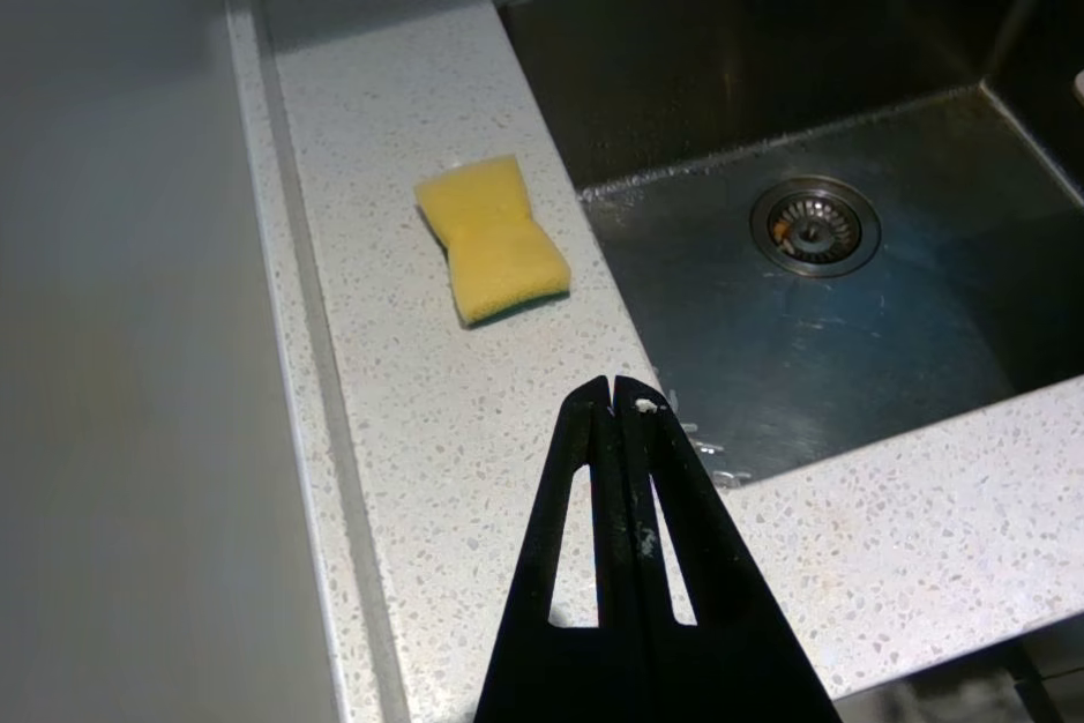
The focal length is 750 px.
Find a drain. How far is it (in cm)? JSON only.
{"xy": [815, 223], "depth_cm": 69.9}
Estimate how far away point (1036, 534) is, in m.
0.329
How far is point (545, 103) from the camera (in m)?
0.629
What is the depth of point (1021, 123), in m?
0.698
